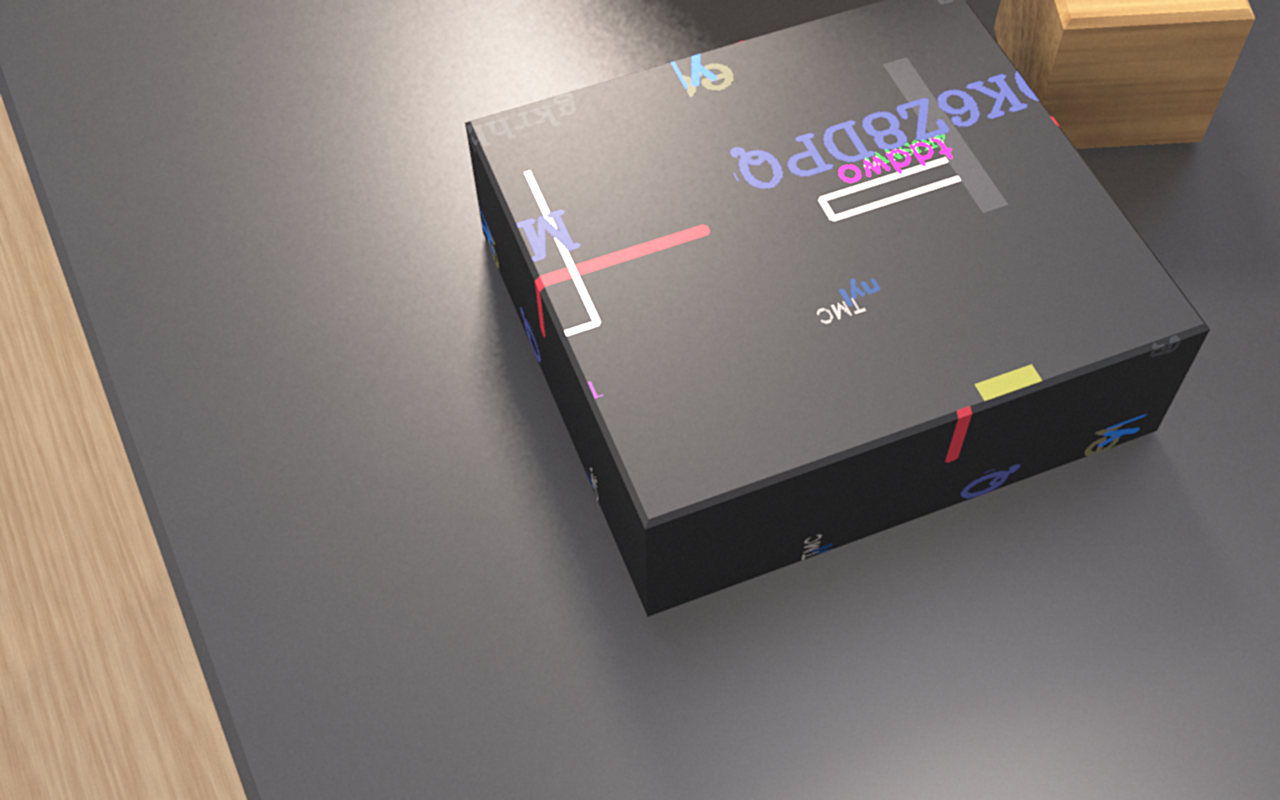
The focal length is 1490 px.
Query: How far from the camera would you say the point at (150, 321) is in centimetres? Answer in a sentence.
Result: The camera sees the point at (150, 321) at a depth of 24.5 centimetres.
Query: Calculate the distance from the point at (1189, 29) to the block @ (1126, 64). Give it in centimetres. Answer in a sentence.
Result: The distance from the point at (1189, 29) to the block @ (1126, 64) is 1.1 centimetres.
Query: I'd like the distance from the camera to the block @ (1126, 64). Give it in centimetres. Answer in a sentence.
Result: The distance from the camera to the block @ (1126, 64) is 24.4 centimetres.
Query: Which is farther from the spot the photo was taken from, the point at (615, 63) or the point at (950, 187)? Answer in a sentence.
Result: Between the point at (615, 63) and the point at (950, 187), the object deeper in the scene is the point at (615, 63).
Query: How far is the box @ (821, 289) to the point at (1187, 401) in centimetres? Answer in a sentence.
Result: A straight line from the box @ (821, 289) to the point at (1187, 401) would be 6.6 centimetres long.
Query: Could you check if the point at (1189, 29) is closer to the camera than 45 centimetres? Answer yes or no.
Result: Yes
